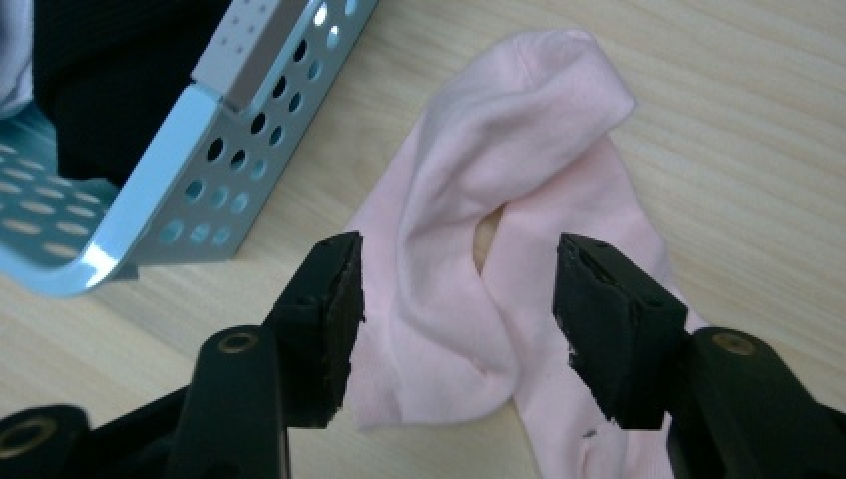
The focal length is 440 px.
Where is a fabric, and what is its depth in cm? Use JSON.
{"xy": [461, 344], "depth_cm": 17.3}
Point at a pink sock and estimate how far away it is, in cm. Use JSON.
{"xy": [535, 98], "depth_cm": 15.6}
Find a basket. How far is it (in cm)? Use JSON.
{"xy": [88, 218], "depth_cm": 15.5}
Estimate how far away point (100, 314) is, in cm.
19.6
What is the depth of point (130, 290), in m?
0.195
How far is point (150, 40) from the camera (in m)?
0.167
